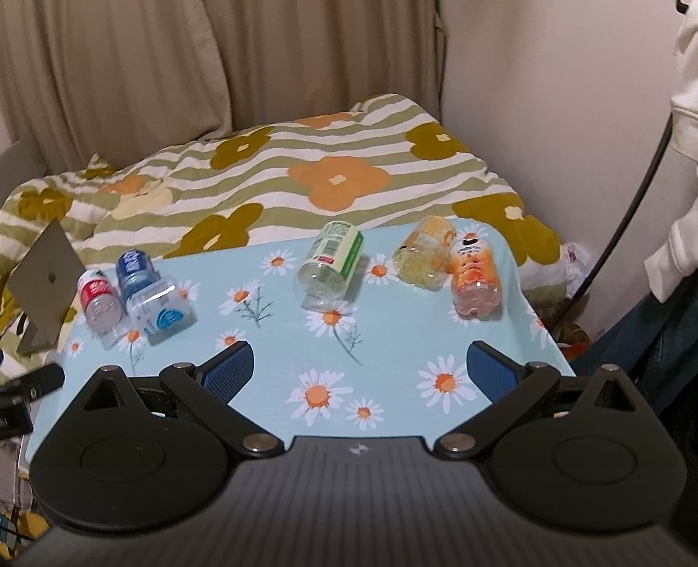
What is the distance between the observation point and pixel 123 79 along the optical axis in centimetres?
99.7

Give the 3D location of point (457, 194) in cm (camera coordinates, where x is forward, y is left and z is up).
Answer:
(73.3, -25.1, 20.6)

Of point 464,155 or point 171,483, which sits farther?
point 464,155

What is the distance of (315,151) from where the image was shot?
40.21 inches

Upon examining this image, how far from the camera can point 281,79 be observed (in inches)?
47.90

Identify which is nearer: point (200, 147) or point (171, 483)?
point (171, 483)

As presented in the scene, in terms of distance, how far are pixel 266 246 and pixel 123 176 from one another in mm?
1088

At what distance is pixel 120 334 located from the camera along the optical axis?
39.1cm

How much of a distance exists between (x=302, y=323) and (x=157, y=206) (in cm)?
82.1

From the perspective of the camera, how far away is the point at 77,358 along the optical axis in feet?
1.201

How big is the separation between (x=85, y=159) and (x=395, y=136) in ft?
4.983

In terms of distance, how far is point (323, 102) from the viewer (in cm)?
133.4

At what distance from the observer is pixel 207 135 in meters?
1.246

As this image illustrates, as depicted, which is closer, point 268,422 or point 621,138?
point 268,422

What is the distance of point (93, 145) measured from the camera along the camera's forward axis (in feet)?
3.945

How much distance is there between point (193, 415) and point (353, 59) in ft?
5.044

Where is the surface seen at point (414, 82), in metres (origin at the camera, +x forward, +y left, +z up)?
(1.274, -0.284, 0.885)
